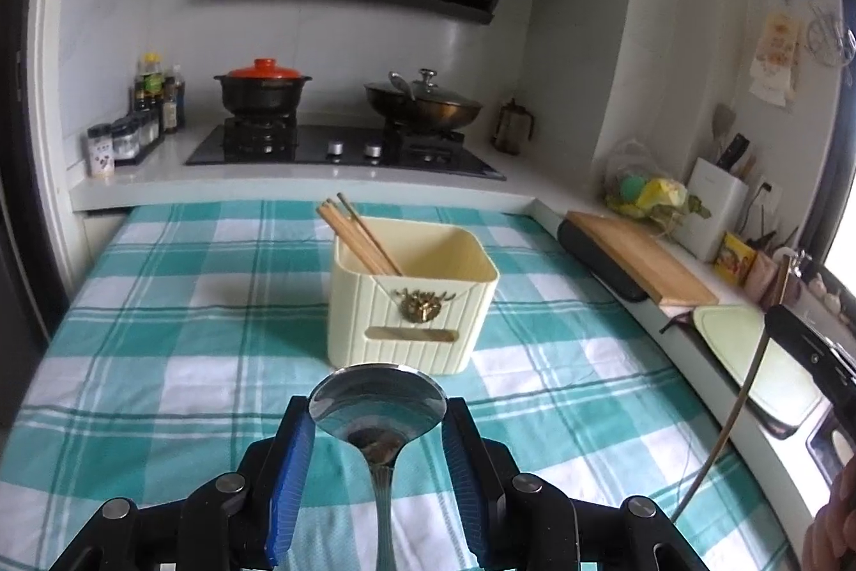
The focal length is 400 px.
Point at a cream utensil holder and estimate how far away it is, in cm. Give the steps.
Position in the image: (423, 318)
Edges: (330, 290), (490, 302)
Apparent size = sqrt((490 - 330)**2 + (302 - 290)**2) = 160 px
Real size ~ 15.5 cm
Depth = focal length * real size / apparent size = 400 * 15.5 / 160 = 38.8 cm
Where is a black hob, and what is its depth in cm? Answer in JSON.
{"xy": [235, 142], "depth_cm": 85.0}
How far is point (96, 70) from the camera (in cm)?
61.6
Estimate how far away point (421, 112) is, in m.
0.868
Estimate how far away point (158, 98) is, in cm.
90.3
